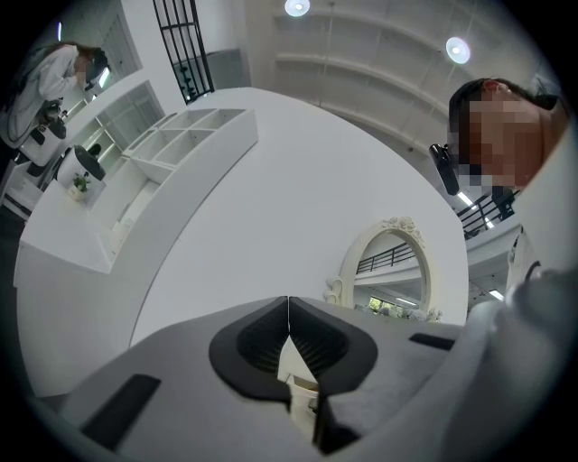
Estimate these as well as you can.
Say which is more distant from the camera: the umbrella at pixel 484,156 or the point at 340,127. Not in the image
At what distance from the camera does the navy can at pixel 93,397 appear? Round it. Not in view
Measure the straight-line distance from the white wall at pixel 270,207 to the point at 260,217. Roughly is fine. ~73 millimetres
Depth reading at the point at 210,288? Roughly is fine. ~510 millimetres
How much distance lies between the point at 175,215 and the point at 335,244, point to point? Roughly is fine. ~768 millimetres
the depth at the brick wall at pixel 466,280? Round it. No brick wall in this image
